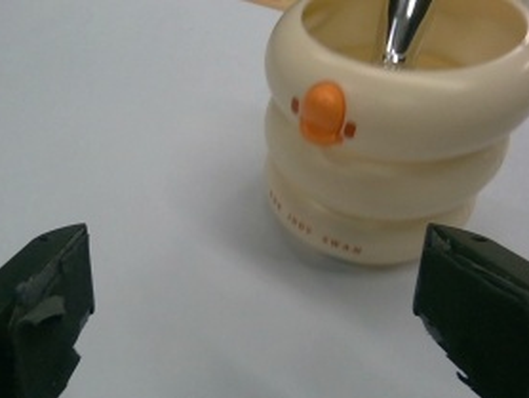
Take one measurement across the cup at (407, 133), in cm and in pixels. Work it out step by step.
Real size ≈ 9.3 cm
Edges: (265, 133), (510, 133)
Apparent size = 510 - 265 = 245 px
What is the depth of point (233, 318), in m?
0.19
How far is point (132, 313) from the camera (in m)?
0.20
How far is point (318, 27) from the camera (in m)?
0.18
